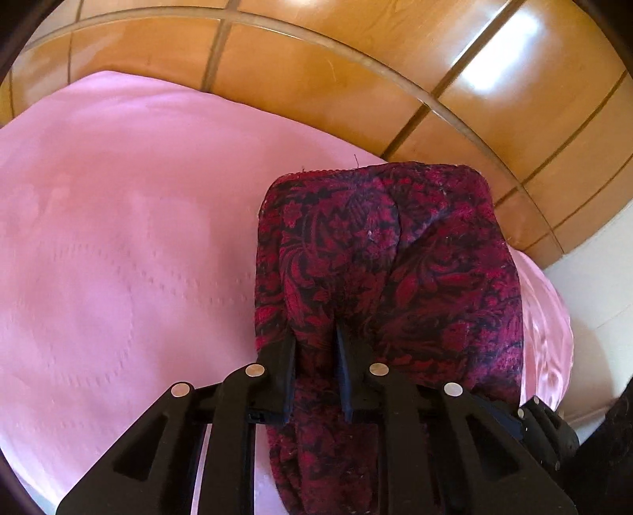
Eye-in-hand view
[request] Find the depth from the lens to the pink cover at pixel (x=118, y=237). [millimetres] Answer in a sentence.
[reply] Along the camera's viewing axis, the pink cover at pixel (x=118, y=237) is 136mm out.
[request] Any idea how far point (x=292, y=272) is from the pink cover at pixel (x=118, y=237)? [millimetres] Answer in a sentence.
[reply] The 3D distance between point (x=292, y=272) and the pink cover at pixel (x=118, y=237) comes to 139mm.
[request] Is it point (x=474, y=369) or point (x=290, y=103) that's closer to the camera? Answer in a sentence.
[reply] Out of point (x=474, y=369) and point (x=290, y=103), closest to the camera is point (x=474, y=369).
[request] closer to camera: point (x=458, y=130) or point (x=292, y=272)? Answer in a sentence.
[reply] The nearer to the camera, of point (x=458, y=130) and point (x=292, y=272), is point (x=292, y=272).
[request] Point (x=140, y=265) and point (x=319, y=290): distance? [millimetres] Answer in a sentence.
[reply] The 3D distance between point (x=140, y=265) and point (x=319, y=290) comes to 126mm.
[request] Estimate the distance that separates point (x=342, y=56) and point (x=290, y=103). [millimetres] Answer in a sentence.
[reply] Taking depth into account, point (x=342, y=56) and point (x=290, y=103) are 131mm apart.
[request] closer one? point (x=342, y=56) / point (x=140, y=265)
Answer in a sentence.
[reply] Point (x=342, y=56) and point (x=140, y=265) differ in depth, and the closer of them is point (x=140, y=265).
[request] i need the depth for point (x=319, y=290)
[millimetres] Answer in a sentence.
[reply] The distance between the lens and point (x=319, y=290) is 118mm.
